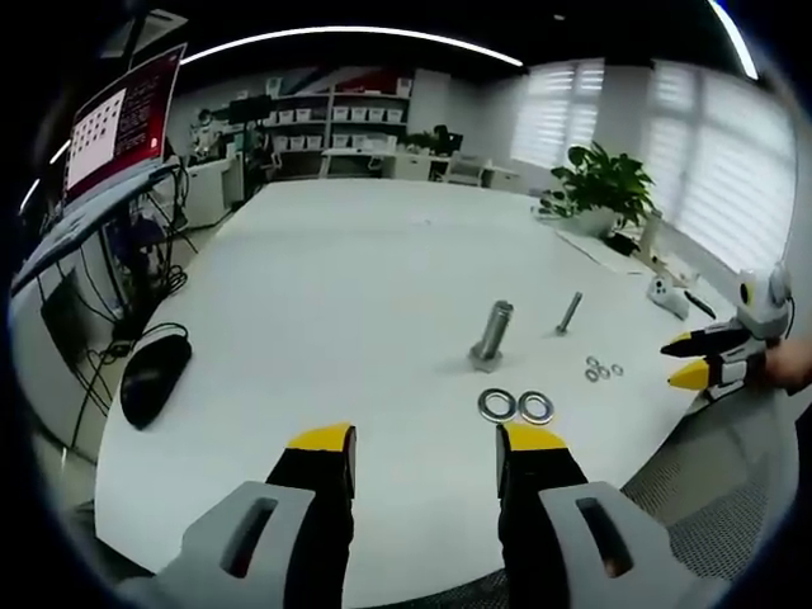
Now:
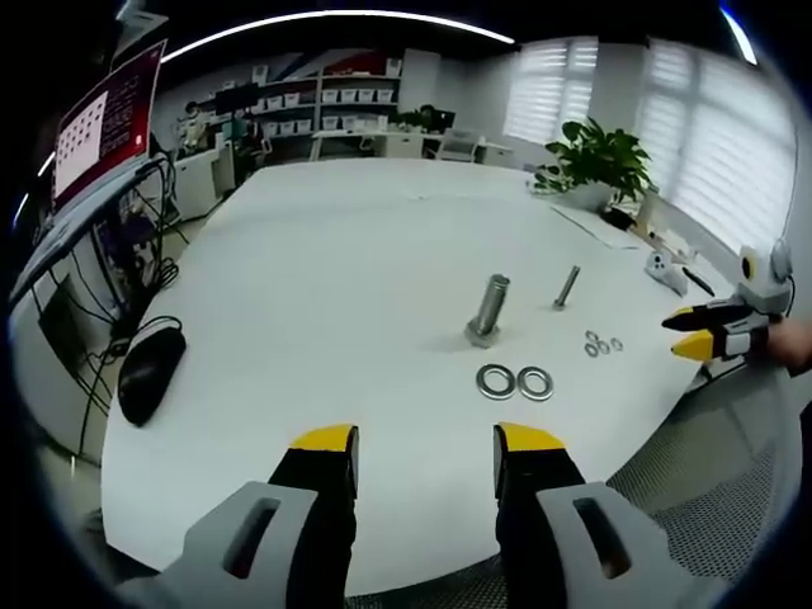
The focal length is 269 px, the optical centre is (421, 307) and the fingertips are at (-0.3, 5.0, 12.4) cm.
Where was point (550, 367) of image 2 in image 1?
[550, 392]
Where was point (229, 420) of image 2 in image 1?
[230, 429]
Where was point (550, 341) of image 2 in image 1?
[551, 367]
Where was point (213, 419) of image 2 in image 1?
[215, 427]
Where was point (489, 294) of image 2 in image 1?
[492, 320]
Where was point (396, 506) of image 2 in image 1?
[396, 523]
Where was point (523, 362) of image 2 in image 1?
[524, 386]
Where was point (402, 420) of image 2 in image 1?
[403, 440]
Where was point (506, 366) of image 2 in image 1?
[507, 390]
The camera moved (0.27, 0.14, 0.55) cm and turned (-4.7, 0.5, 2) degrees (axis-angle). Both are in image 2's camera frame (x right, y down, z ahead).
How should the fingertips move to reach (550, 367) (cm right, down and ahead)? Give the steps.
Match in image 1: (550, 392)
Lens distortion: too large to triangulate
Estimated depth ≈ 23.6 cm
Right of the camera ≈ 12.5 cm
Down from the camera ≈ 5.8 cm
From the fingertips = (right, down, depth) - fingertips = (12.5, 5.8, 23.6) - (-0.3, 5.0, 12.4) = (12.8, 0.8, 11.2) cm
Between the fingers? no
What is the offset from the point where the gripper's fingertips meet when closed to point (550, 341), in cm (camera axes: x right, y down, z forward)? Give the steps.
Match in image 1: (551, 367)
Lens distortion: small
Without the rotation = (551, 367) rotated by (4.7, -0.5, -2) degrees = (548, 340)
Disparity in x = 548 - 550 = -2 px, too small to triangulate
Estimated depth ≈ 26.3 cm
Right of the camera ≈ 13.7 cm
Down from the camera ≈ 3.7 cm
From the fingertips = (right, down, depth) - fingertips = (13.7, 3.7, 26.3) - (-0.3, 5.0, 12.4) = (14.0, -1.3, 13.9) cm
Between the fingers? no
